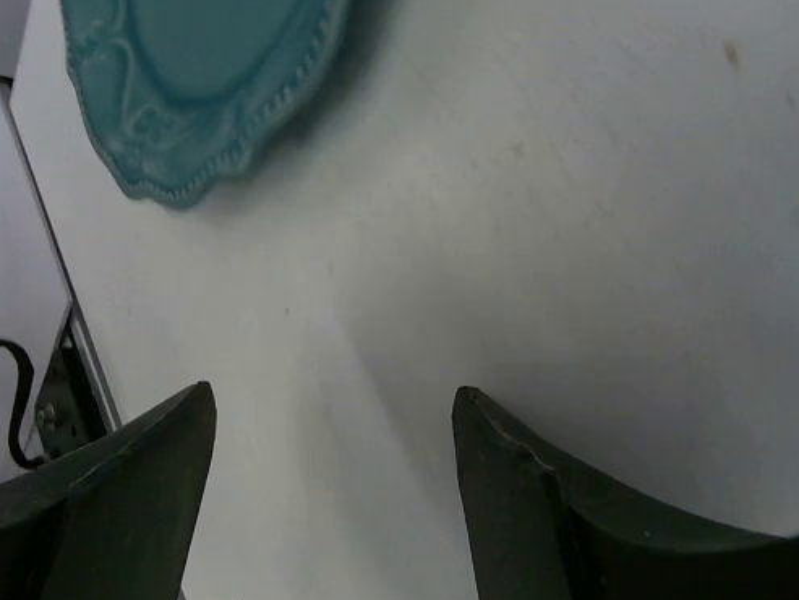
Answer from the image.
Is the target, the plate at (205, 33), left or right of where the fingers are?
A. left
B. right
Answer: A
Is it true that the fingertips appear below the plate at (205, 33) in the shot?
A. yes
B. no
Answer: A
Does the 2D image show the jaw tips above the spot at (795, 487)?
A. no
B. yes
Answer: B
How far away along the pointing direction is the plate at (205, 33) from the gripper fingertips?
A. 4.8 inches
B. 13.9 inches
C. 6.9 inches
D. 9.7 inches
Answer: A
